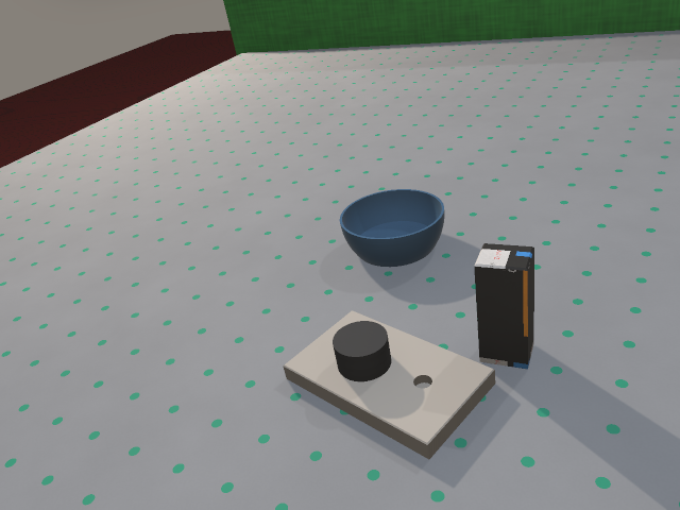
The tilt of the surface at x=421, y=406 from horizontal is 0 degrees.
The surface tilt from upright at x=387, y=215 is 23 degrees.
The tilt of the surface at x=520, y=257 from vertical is 90 degrees.
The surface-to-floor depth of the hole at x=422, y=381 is 0.004 metres.
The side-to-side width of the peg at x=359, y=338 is 0.024 metres.
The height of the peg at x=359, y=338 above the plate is 0.014 metres.
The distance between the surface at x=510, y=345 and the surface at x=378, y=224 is 0.150 metres.
